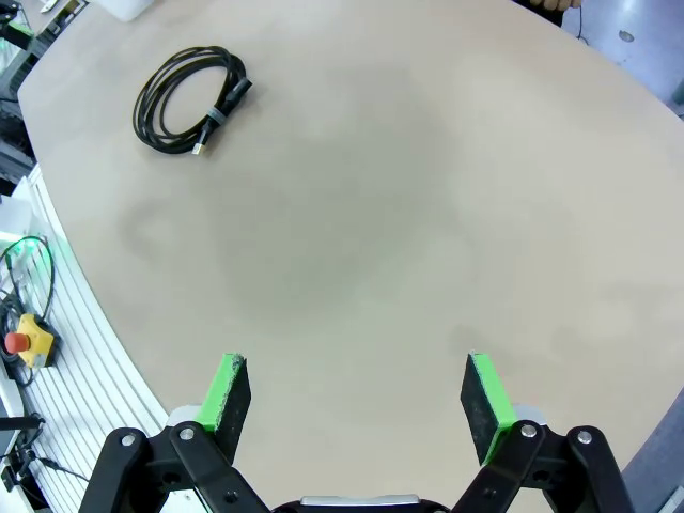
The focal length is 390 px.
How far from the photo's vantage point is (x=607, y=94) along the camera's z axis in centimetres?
31.0

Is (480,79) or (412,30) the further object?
(412,30)

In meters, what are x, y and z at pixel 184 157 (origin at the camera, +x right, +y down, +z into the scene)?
(-0.183, -0.124, 0.405)

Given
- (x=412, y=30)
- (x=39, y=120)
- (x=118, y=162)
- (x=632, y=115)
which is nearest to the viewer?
(x=632, y=115)

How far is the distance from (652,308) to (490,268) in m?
0.162

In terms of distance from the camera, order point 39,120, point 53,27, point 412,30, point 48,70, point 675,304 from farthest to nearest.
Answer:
point 53,27, point 48,70, point 39,120, point 412,30, point 675,304

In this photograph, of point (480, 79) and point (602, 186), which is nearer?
point (602, 186)

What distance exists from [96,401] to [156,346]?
1.063 ft

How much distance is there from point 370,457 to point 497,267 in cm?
19.1

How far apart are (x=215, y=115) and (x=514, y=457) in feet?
1.350

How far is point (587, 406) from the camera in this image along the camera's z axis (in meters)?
0.264

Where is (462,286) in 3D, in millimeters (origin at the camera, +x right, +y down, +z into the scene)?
(96, 17, 310)

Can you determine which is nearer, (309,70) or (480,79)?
(480,79)

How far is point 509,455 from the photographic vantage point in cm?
8.1

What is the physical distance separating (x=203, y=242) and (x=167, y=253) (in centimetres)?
4.8

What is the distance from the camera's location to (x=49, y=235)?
648 millimetres

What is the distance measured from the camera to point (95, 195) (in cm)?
43.3

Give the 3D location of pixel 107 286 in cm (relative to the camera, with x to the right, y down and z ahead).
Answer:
(-27.9, 2.4, 39.5)

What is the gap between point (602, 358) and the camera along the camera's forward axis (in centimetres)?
27.0

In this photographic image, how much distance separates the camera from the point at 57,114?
0.509 m

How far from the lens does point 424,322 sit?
31.1 cm

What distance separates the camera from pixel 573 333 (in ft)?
0.920

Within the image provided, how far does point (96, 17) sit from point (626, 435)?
1.059 m
